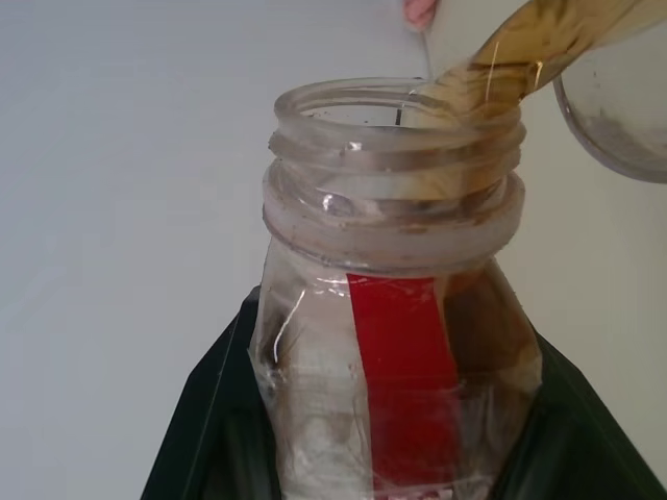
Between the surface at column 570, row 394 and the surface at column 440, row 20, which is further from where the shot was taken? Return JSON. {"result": "surface at column 440, row 20"}
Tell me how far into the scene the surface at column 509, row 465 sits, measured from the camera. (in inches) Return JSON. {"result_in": 2.6}
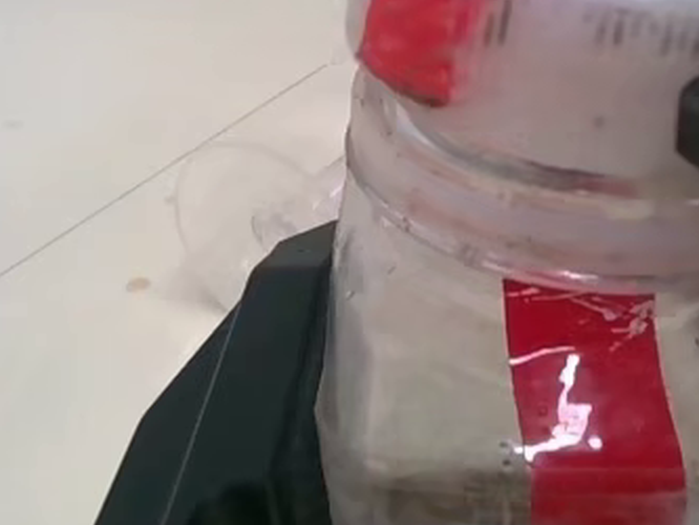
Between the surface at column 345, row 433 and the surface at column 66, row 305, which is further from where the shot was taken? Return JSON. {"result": "surface at column 66, row 305"}
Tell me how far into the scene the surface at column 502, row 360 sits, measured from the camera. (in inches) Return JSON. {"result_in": 2.4}
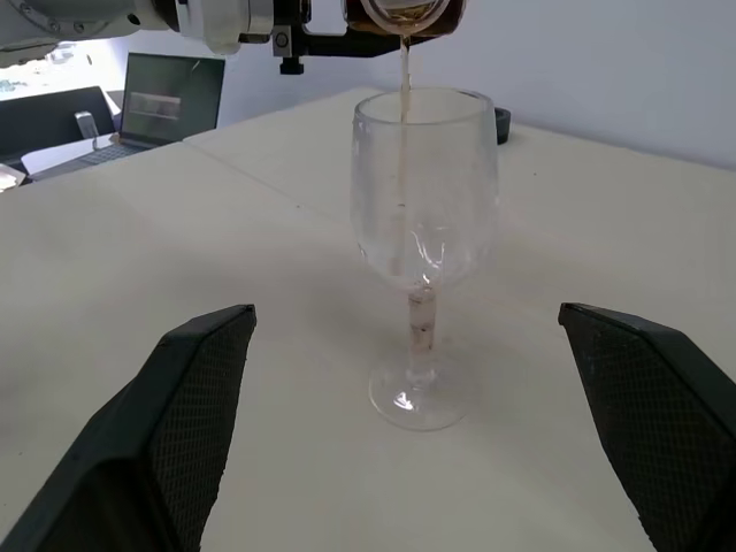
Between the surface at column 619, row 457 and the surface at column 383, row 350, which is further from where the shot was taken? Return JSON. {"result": "surface at column 383, row 350"}
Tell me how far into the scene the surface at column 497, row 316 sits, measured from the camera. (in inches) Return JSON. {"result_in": 12.8}
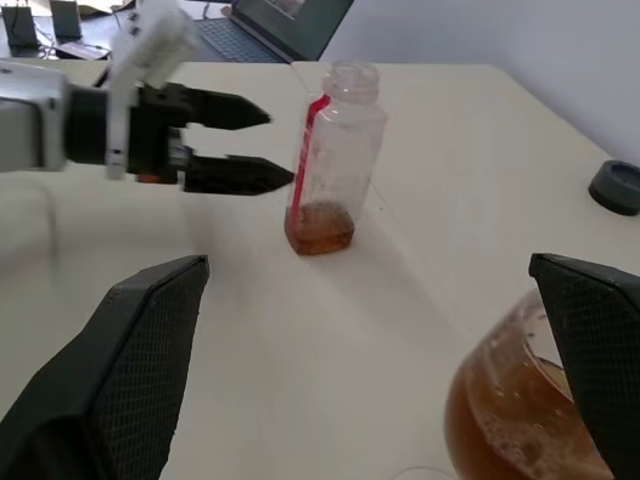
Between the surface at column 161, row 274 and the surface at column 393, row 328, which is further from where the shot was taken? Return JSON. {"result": "surface at column 393, row 328"}
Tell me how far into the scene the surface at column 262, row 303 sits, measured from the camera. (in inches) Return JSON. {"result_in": 13.9}
